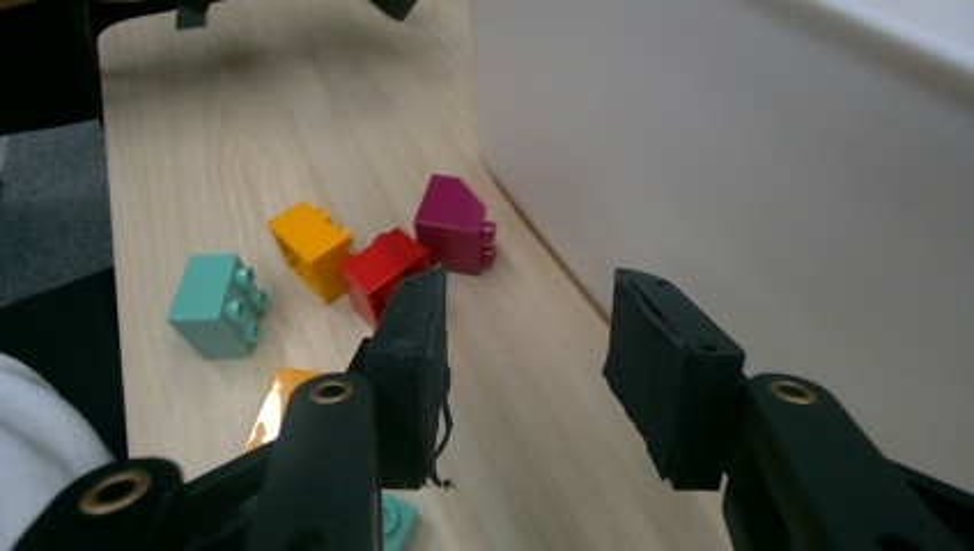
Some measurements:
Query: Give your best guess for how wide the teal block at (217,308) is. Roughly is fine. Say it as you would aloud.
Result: Three centimetres.
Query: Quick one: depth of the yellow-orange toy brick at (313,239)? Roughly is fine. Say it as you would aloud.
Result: Twenty-one centimetres.
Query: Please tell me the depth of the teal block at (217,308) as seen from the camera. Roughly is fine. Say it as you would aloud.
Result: Nineteen centimetres.
